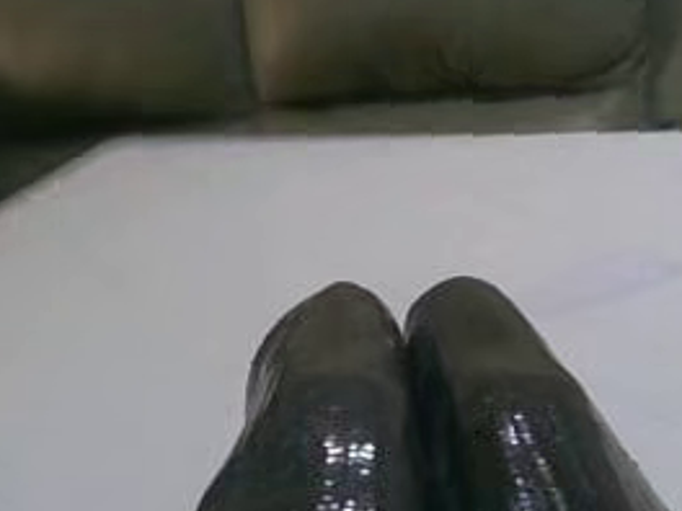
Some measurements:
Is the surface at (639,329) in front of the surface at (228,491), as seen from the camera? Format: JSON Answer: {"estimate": false}
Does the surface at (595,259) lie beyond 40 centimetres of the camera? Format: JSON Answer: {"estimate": true}
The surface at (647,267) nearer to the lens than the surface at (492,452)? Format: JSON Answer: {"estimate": false}
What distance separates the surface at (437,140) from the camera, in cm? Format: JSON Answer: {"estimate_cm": 86.6}
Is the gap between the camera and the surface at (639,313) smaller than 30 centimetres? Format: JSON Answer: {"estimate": false}
